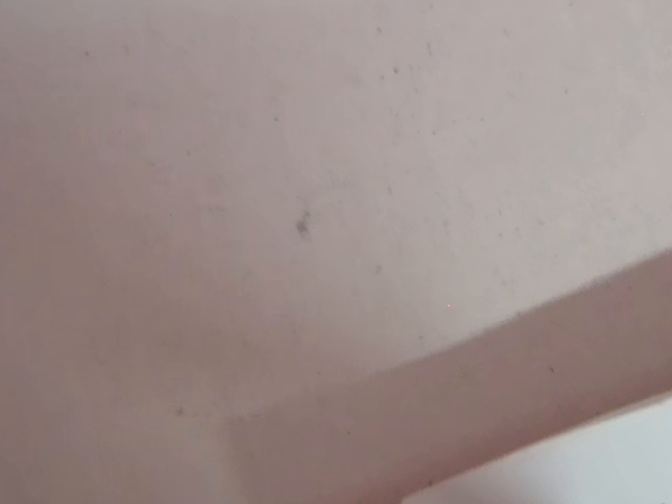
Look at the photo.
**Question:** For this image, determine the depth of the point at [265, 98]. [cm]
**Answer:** about 11.1 centimeters

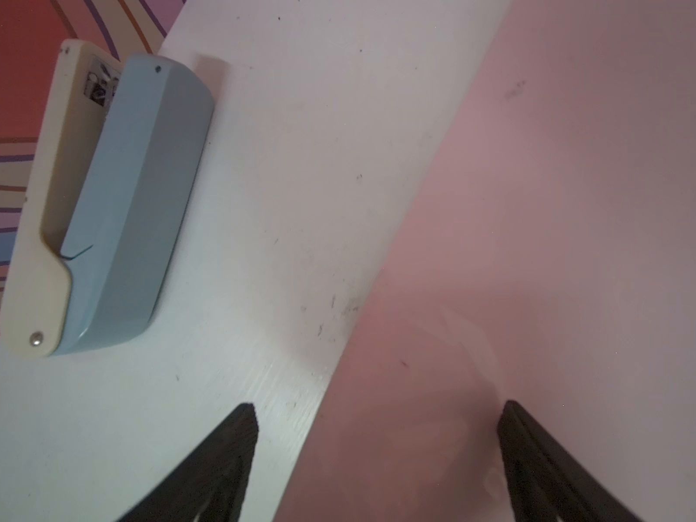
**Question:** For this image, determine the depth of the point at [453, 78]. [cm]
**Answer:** about 13.9 centimeters

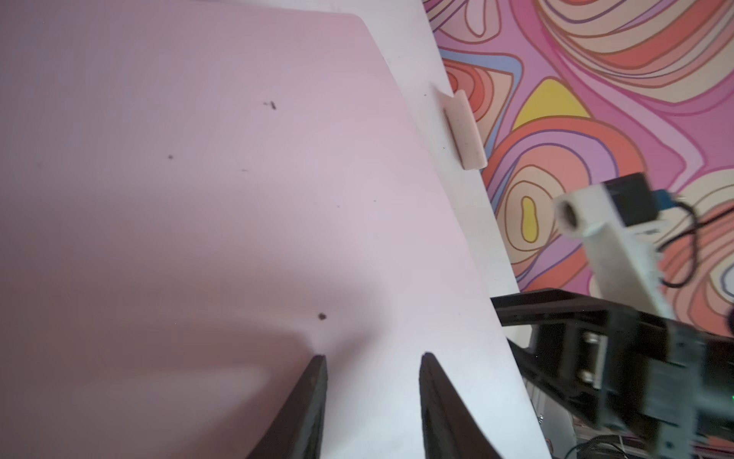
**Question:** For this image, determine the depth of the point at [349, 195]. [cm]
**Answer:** about 12.4 centimeters

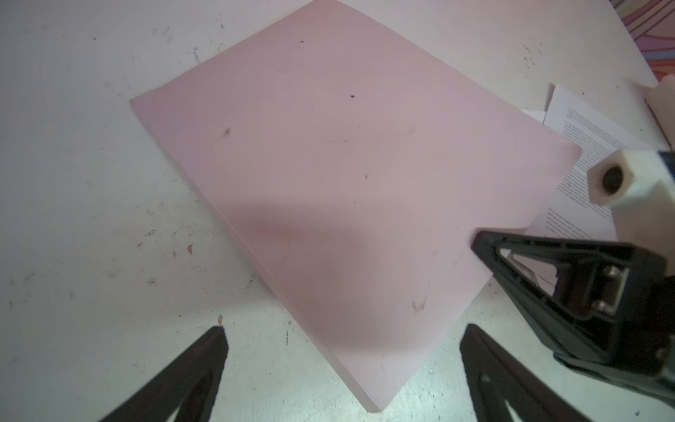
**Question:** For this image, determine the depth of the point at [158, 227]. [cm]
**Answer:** about 20.4 centimeters

